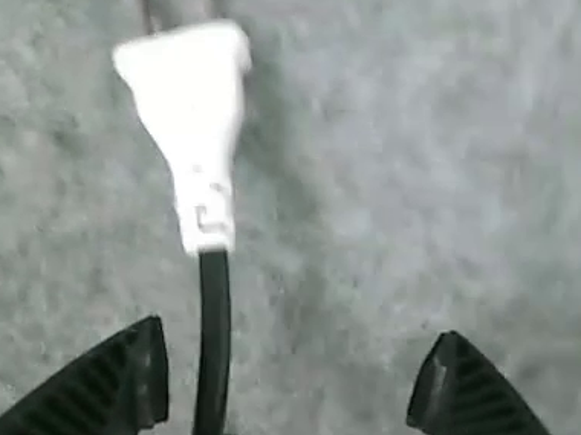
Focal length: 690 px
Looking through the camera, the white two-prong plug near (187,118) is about 13.6 centimetres away.
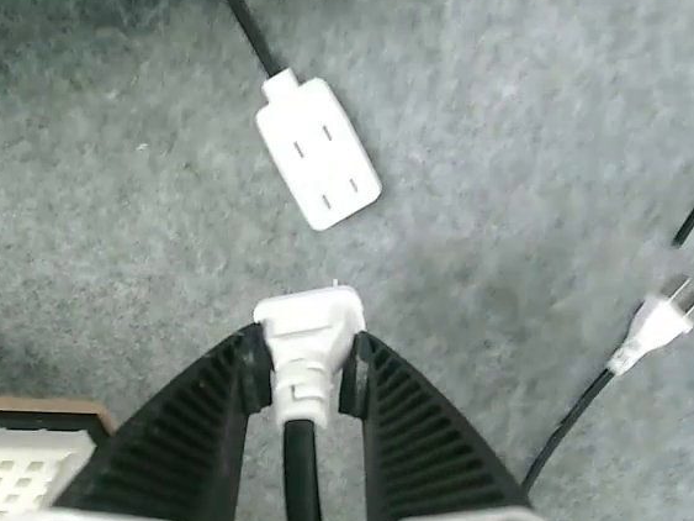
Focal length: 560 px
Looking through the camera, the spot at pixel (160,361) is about 24.0 centimetres away.
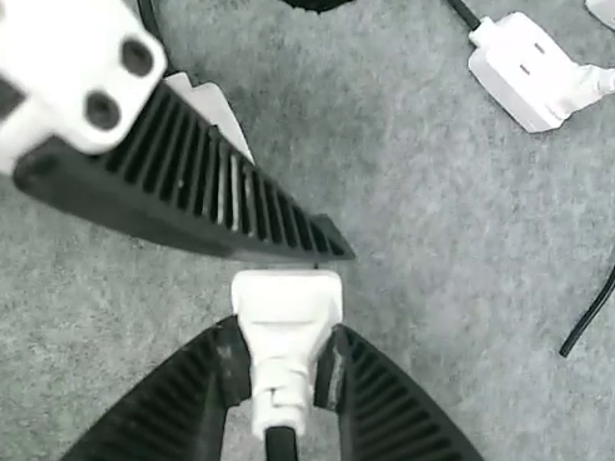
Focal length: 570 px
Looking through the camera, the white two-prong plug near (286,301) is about 12.7 centimetres away.
